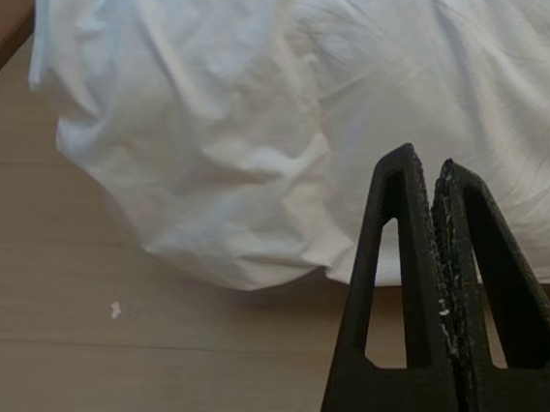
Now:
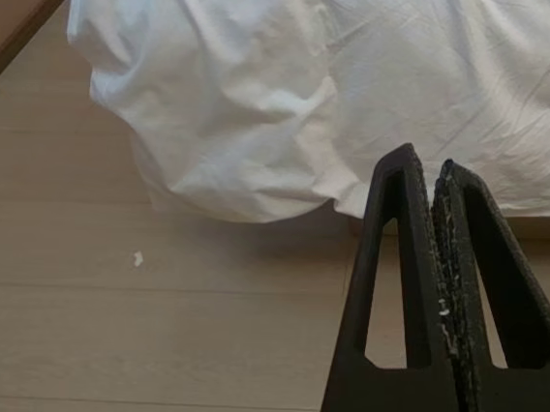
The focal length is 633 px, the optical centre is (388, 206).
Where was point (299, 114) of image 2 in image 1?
[287, 175]
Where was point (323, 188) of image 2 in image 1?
[314, 254]
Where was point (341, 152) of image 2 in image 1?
[333, 215]
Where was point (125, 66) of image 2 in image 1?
[93, 118]
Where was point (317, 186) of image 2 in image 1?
[306, 252]
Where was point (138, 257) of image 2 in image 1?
[116, 309]
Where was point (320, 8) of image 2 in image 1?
[311, 59]
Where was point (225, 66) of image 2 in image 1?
[203, 122]
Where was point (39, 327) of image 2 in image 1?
[4, 389]
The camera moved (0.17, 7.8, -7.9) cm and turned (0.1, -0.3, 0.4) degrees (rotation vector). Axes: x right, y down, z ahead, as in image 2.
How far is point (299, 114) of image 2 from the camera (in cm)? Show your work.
Same point in image 1: (287, 175)
Lens distortion: small
With the camera's turn undone = (287, 175) rotated by (-0.1, 0.3, -0.4) degrees = (290, 177)
Disparity in y = 177 − 114 = 63 px
Pixels from centre = 177 − 206 = -29 px
Depth = (focal length × move down − pixels from centre × move ahead) / disparity = (633 × 7.8 − (-29) × (-7.9)) / 63 = (4937.4 − 229.1) / 63 = 4708.3 / 63 = 74.7 cm
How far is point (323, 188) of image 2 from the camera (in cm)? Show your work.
Same point in image 1: (314, 254)
Lens distortion: small
With the camera's turn undone = (314, 254) rotated by (-0.1, 0.3, -0.4) degrees = (318, 256)
Disparity in y = 256 − 188 = 68 px
Pixels from centre = 256 − 206 = 50 px
Depth = (focal length × move down − pixels from centre × move ahead) / disparity = (633 × 7.8 − 50 × (-7.9)) / 68 = (4937.4 − (-395)) / 68 = 5332.4 / 68 = 78.4 cm
